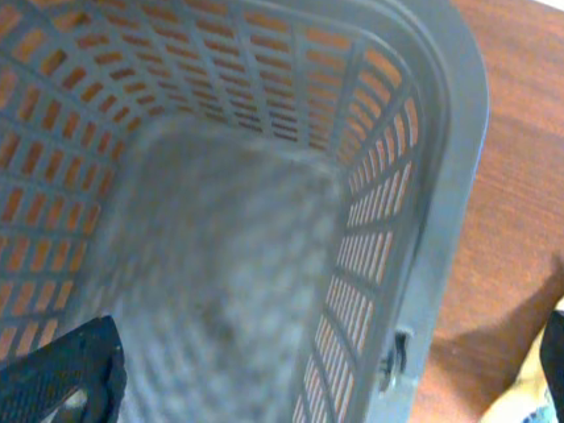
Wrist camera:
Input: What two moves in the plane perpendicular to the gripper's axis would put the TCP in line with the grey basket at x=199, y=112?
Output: left: 13.3 centimetres / down: 4.7 centimetres
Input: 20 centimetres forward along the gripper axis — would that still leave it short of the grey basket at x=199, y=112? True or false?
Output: true
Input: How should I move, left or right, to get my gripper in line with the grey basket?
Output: left
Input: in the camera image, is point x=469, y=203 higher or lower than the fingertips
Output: higher
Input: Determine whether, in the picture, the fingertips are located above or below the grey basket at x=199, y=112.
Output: below
